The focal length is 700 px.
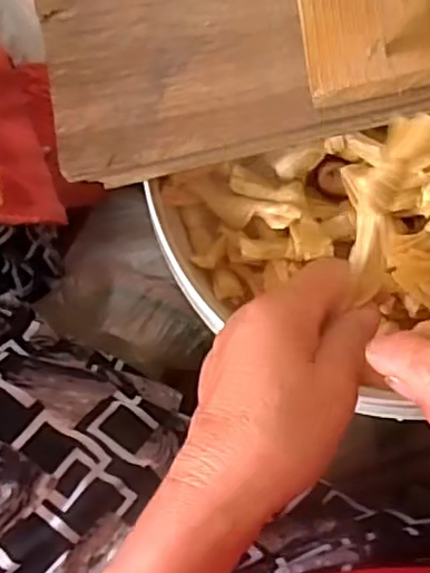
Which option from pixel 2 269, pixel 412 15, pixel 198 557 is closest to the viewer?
pixel 198 557

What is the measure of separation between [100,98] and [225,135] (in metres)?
0.076

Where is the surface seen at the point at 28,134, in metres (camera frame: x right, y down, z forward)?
(-0.131, -0.107, 0.513)

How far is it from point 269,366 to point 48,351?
0.204 m

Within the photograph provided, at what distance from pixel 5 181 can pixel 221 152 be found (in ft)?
0.595

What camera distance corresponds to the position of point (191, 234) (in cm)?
44.1

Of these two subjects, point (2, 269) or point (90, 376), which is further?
point (2, 269)

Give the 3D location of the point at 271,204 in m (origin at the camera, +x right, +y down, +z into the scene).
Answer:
(0.033, -0.047, 0.409)

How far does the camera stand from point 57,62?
0.399m

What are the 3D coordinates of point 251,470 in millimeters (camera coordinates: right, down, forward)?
(14, 71, 265)

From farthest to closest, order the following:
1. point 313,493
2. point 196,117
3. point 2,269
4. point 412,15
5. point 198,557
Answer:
point 2,269 > point 313,493 > point 196,117 > point 412,15 > point 198,557

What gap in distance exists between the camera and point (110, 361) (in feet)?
1.552

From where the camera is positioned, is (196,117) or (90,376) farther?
(90,376)

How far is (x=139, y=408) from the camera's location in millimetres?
429

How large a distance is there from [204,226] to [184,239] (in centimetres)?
1.5

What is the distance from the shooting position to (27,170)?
0.508 metres

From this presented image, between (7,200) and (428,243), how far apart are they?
279mm

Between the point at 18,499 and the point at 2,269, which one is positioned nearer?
the point at 18,499

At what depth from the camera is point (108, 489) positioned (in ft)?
1.316

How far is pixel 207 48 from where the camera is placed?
38.2cm

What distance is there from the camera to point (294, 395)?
0.896 ft

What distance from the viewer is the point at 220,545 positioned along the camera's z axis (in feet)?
0.866

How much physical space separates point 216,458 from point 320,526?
0.514 feet
